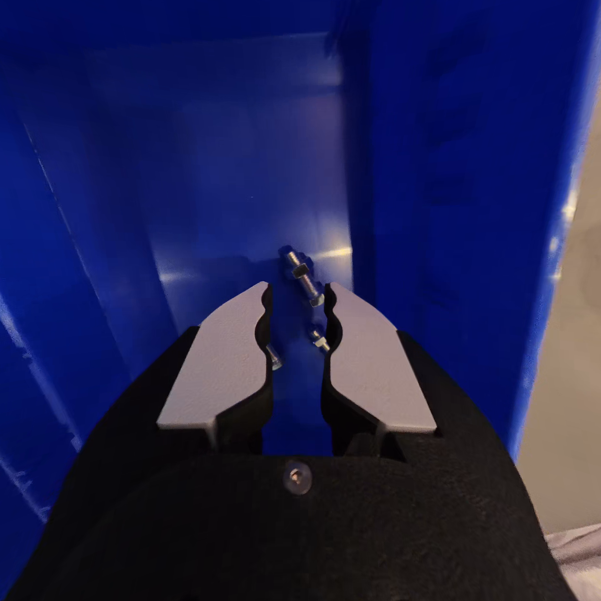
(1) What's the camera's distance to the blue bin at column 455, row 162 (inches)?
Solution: 4 in.
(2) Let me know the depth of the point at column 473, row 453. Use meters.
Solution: 0.06 m.
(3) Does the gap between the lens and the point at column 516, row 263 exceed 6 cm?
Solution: Yep.
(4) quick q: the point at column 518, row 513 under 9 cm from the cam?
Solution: Yep.
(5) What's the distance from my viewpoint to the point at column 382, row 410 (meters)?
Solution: 0.07 m.
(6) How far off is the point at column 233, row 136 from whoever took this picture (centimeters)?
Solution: 14 cm.
